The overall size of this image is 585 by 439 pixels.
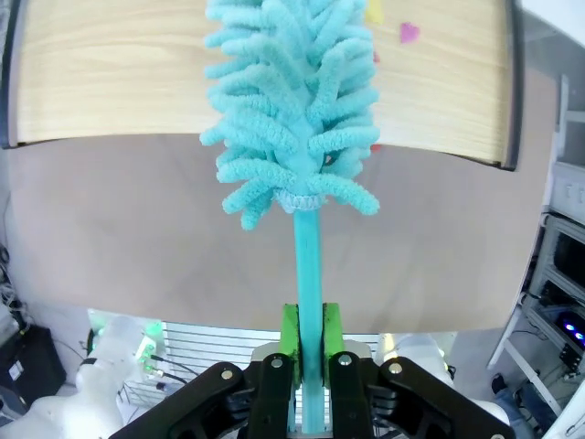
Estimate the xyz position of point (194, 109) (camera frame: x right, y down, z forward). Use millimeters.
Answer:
(-65, -79, 204)

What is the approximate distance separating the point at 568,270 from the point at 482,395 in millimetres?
1175

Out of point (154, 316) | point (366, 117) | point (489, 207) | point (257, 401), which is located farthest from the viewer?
point (154, 316)

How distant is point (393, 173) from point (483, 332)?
1.72m

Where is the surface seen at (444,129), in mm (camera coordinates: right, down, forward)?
(109, -69, 209)

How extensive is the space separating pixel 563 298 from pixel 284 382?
6.853ft

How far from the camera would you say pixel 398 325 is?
0.66 m

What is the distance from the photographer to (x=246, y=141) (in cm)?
11.3

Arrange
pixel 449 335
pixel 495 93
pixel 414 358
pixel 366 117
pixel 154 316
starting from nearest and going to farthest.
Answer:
pixel 366 117 < pixel 495 93 < pixel 154 316 < pixel 414 358 < pixel 449 335

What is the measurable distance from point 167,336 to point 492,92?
0.89m

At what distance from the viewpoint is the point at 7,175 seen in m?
1.34

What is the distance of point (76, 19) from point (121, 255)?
20.20 inches

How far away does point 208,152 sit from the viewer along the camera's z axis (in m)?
0.55

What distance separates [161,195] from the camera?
570 millimetres

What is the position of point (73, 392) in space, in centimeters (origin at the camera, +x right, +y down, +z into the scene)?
(-160.2, 121.7, 183.7)

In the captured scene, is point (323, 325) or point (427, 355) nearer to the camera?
point (323, 325)

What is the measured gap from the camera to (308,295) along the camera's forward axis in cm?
12.4

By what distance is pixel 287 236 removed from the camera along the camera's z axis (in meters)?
0.60

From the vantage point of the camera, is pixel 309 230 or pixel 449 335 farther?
pixel 449 335

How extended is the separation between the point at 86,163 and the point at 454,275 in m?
0.78

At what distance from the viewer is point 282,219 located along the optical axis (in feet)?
1.93

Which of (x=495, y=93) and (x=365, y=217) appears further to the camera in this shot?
(x=365, y=217)

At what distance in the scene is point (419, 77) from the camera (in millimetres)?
198
